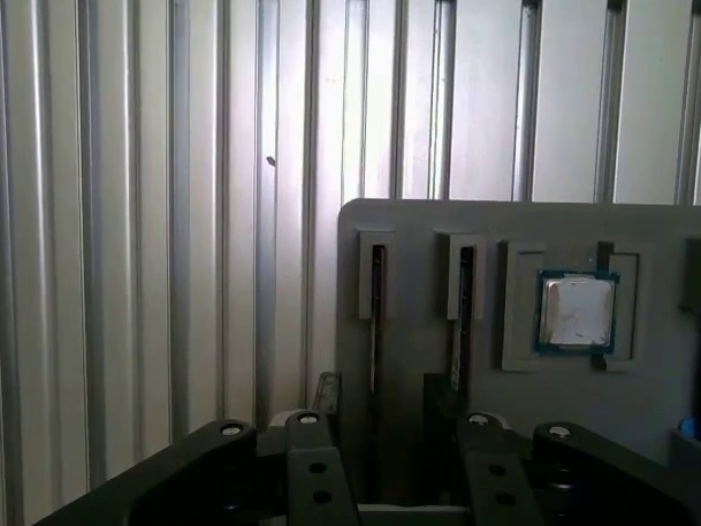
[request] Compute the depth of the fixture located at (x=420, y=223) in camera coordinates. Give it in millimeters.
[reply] About 203 millimeters.
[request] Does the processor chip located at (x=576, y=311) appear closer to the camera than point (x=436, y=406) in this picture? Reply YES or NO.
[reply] NO.
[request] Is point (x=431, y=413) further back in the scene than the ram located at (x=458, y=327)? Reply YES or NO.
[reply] NO.
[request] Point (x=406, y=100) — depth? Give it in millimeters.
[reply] About 208 millimeters.
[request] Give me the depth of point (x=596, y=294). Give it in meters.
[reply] About 0.197 meters.
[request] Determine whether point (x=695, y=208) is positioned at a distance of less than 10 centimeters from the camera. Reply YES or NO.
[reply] NO.
